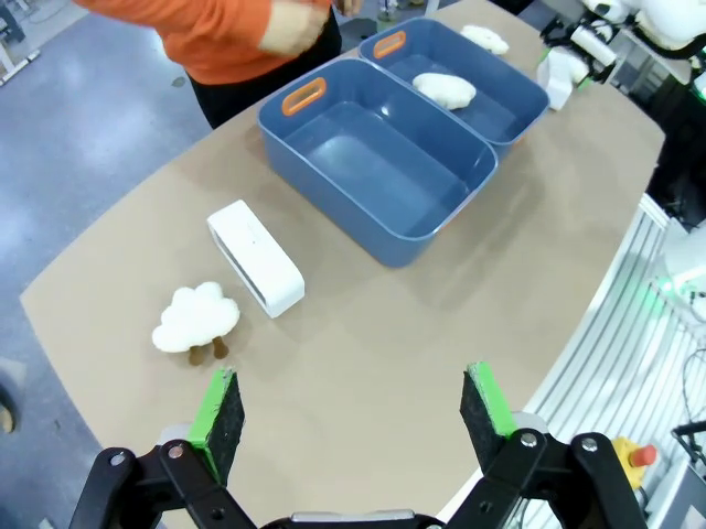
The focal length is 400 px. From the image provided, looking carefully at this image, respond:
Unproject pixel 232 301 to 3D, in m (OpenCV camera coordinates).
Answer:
(-0.138, 0.036, 0.445)

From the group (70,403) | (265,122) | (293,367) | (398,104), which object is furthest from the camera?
(70,403)

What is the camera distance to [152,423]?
41.1cm

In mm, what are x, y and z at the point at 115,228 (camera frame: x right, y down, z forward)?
(-338, -60, 500)

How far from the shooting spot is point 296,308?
1.580 feet

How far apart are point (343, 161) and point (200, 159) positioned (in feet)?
0.707

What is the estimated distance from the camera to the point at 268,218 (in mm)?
525

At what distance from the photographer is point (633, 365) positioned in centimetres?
64.1

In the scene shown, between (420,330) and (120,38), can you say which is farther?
(120,38)

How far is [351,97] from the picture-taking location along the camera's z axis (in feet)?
1.969

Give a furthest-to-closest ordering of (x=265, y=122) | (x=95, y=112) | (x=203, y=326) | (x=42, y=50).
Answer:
(x=42, y=50), (x=95, y=112), (x=265, y=122), (x=203, y=326)

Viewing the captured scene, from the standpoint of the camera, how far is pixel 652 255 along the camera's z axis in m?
0.745

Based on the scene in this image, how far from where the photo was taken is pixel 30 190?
1.495 m

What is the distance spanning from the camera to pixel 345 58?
1.762 ft

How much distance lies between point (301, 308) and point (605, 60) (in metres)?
0.596

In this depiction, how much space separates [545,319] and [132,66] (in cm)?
239.6

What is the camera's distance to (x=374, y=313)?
0.488m

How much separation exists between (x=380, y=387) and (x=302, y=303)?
0.137m

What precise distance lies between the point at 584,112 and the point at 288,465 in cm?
82.4

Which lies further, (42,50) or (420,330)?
(42,50)

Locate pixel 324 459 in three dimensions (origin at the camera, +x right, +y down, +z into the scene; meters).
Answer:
(-0.031, 0.213, 0.417)

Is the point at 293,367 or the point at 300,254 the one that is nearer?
the point at 293,367

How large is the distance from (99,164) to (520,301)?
1.856 m
